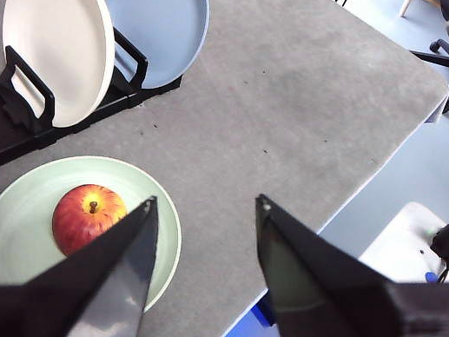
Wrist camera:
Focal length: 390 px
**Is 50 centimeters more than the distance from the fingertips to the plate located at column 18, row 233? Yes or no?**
Yes

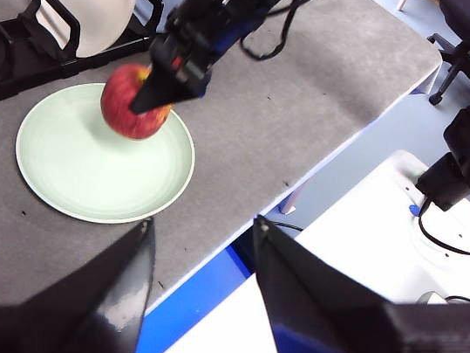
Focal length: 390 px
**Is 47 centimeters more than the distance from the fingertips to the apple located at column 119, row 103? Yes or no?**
Yes

